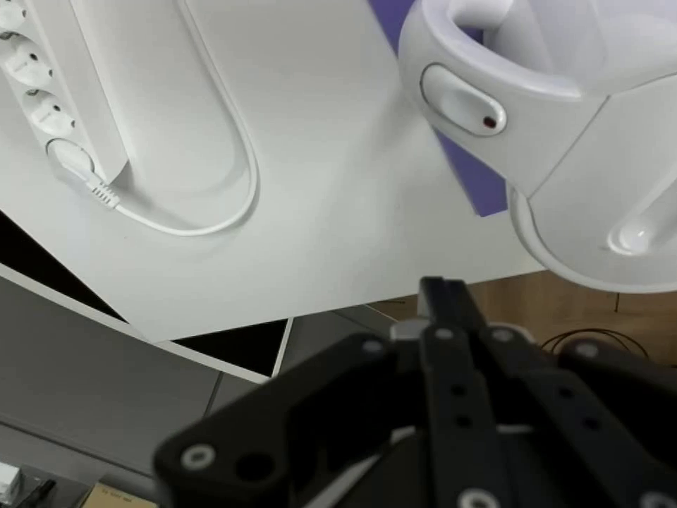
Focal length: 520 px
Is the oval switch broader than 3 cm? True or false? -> False
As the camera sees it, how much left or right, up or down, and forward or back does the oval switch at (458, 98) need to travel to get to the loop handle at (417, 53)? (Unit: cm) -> 1.5 cm left, then 2.1 cm up, then 1.0 cm forward
